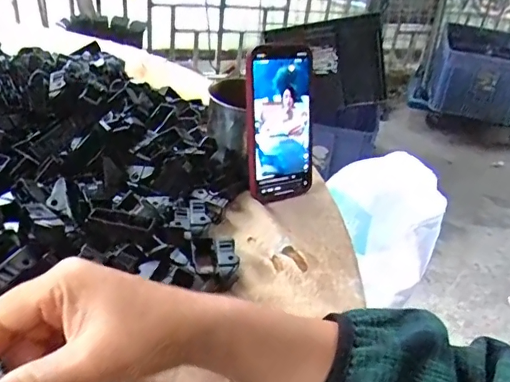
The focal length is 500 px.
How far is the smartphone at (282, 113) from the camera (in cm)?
52.0
